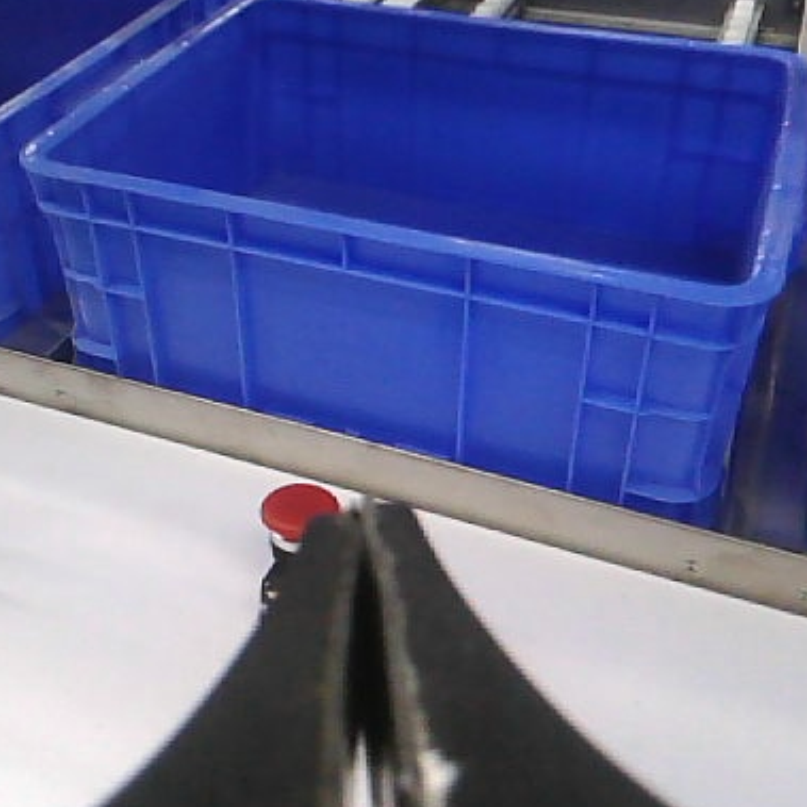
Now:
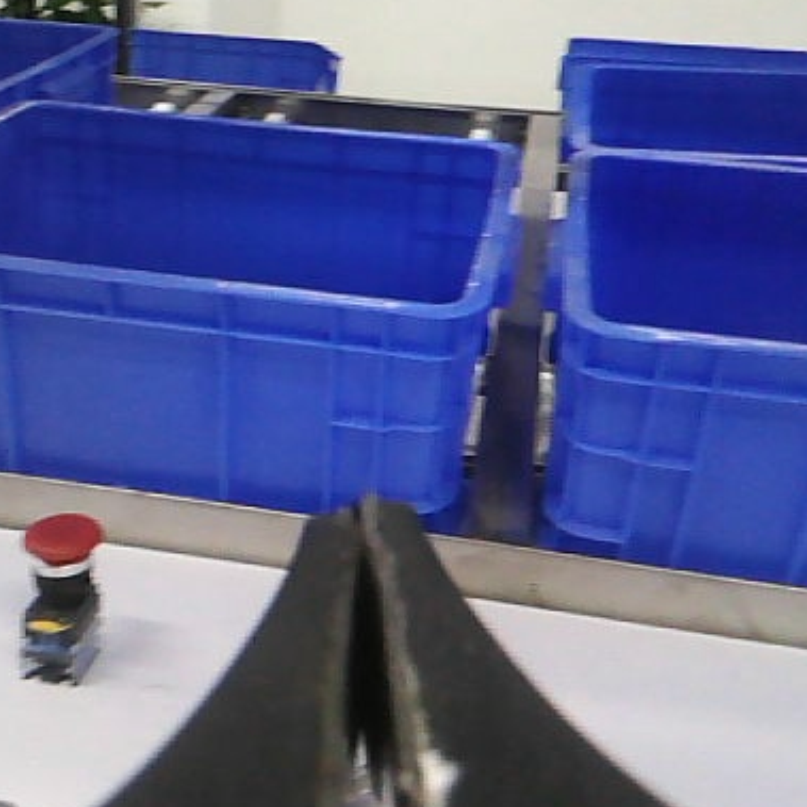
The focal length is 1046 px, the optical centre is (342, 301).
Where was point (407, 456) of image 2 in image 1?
[667, 442]
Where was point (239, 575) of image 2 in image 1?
[473, 538]
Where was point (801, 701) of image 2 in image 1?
out of view
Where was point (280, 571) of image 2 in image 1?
[513, 539]
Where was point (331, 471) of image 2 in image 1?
[577, 447]
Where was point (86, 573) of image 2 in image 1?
hidden
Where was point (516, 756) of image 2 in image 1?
on the gripper
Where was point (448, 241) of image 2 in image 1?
[714, 164]
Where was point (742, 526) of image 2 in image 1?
out of view
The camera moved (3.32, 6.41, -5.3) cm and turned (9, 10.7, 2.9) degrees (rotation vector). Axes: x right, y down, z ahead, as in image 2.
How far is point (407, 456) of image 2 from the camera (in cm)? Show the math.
Match in image 1: (667, 442)
Lens distortion: small
Corrected for the turn = (667, 442) rotated by (-9, -10.7, -2.9) degrees = (480, 594)
Shift in y = 594 - 456 = 138 px
Pixels from centre = 594 - 301 = 293 px
Depth = (focal length × move down - pixels from centre × move ahead) / shift = (1046 × 6.41 - 293 × (-5.3)) / 138 = (6704.86 - (-1552.9)) / 138 = 8257.76 / 138 = 59.8 cm
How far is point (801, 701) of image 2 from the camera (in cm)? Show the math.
Match in image 1: out of view, so can't triangulate
Estimated depth ≈ 54.5 cm
